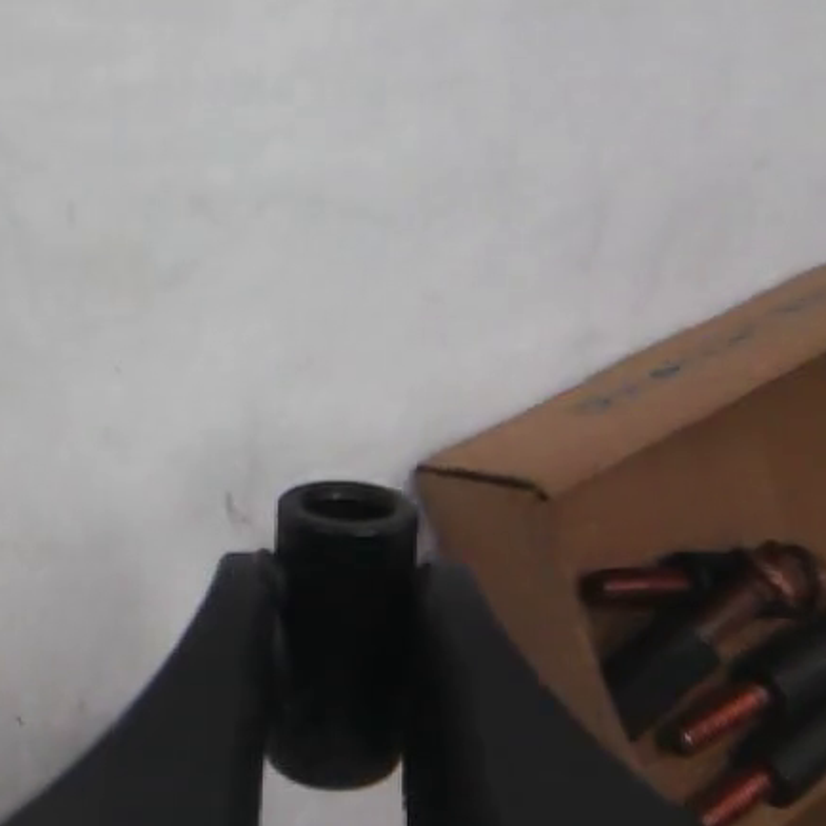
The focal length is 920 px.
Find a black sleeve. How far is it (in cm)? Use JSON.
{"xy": [345, 668], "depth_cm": 10.5}
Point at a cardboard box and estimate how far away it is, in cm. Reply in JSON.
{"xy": [630, 440], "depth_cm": 18.8}
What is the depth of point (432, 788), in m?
0.09
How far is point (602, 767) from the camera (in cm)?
6.9
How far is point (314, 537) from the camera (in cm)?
10.4
